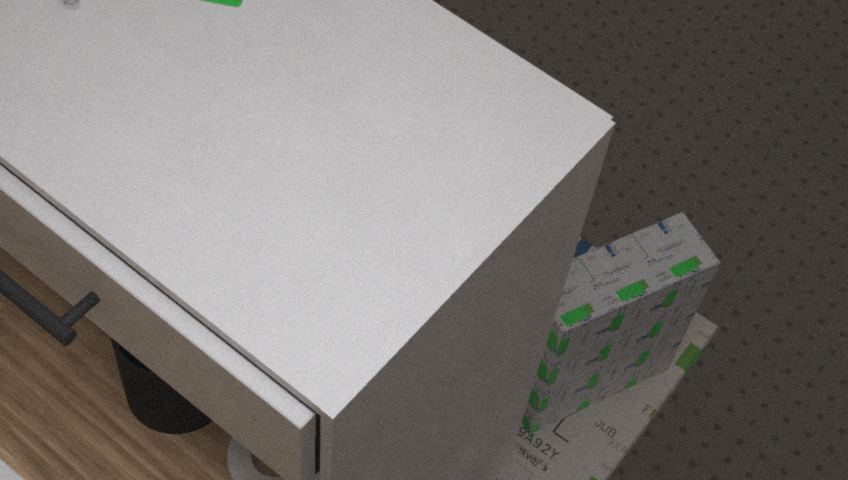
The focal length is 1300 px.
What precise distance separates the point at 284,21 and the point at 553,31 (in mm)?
1594

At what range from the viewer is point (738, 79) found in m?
2.35

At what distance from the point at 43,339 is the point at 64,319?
0.17 metres

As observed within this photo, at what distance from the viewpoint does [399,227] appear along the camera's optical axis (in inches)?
29.95

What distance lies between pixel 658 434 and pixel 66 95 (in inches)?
52.89

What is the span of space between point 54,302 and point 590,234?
1314 millimetres

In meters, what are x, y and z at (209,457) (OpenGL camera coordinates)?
(-0.147, -0.149, -0.890)

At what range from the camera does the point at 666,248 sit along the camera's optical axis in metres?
1.15

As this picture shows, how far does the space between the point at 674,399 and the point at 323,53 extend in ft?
4.24

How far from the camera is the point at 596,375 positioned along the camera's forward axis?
4.025 feet

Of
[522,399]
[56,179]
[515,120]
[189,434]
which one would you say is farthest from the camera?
[522,399]

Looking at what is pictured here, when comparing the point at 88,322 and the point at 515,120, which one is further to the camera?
the point at 88,322

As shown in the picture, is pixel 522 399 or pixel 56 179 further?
pixel 522 399

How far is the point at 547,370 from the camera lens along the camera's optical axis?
45.76 inches

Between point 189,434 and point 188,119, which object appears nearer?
point 188,119

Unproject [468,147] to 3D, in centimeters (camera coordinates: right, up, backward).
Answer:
(2.7, 5.7, -79.7)

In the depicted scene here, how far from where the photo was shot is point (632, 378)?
1.29 m

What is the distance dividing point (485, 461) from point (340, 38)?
18.13 inches

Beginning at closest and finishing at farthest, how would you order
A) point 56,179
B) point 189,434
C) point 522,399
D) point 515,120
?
point 56,179 → point 515,120 → point 189,434 → point 522,399

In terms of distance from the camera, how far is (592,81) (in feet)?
7.62

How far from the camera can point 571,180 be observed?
0.81 metres

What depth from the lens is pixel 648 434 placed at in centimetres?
195.0

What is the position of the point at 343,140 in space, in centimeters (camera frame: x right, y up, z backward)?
(-4.9, 6.1, -79.3)
